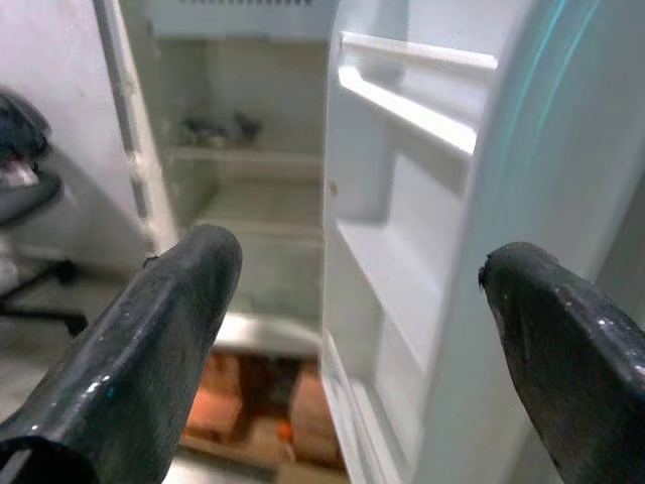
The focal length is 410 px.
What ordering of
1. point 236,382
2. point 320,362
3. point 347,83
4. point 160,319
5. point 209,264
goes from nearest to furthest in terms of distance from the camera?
1. point 160,319
2. point 209,264
3. point 347,83
4. point 320,362
5. point 236,382

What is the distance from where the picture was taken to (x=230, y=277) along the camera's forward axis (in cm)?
9.5

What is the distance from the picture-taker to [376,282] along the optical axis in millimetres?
462

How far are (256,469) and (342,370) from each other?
1.261 ft

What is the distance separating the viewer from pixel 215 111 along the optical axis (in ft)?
3.087

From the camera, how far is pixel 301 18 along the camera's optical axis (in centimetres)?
64.3

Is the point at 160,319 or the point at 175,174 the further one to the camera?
the point at 175,174

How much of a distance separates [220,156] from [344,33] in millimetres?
398

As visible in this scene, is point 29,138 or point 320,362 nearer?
point 320,362

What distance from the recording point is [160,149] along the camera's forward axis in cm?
74.1

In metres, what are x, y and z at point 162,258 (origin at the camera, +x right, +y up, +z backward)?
(-0.031, -0.004, -0.080)

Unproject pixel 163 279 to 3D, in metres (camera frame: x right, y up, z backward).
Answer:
(-0.027, -0.007, -0.071)

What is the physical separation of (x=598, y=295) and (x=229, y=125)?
826 mm

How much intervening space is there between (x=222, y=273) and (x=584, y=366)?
0.070 m

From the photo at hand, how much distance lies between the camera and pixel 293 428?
83.4 cm

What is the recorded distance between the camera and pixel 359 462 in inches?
23.49

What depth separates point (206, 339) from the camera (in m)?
0.081
